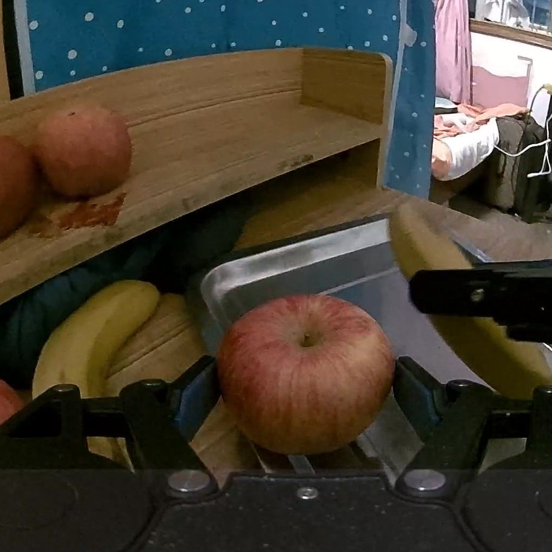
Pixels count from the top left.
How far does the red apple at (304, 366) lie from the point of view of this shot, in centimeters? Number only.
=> 12.6
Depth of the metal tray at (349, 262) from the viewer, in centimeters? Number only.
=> 29.1
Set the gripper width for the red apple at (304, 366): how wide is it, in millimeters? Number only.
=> 61
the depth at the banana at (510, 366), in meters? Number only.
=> 0.141
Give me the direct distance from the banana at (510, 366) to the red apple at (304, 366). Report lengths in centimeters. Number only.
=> 8.3
